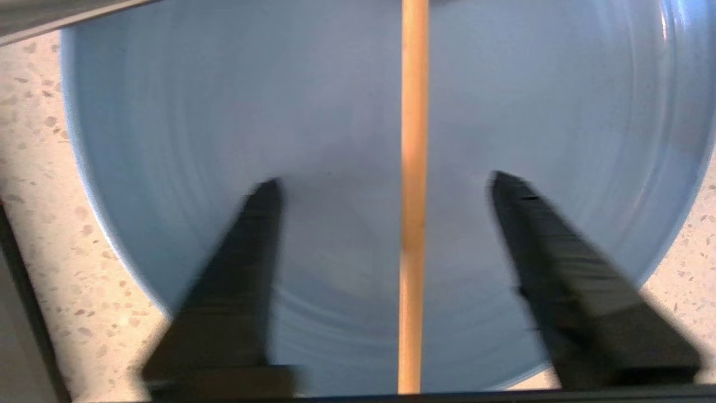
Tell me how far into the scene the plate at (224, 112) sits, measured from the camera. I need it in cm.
about 12.5 cm
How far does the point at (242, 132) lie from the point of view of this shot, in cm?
about 12.9 cm
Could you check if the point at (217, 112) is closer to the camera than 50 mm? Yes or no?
no
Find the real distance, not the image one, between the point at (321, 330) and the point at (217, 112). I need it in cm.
about 9.1 cm
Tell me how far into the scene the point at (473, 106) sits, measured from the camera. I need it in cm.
about 13.9 cm
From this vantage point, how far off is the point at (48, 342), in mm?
about 143 mm
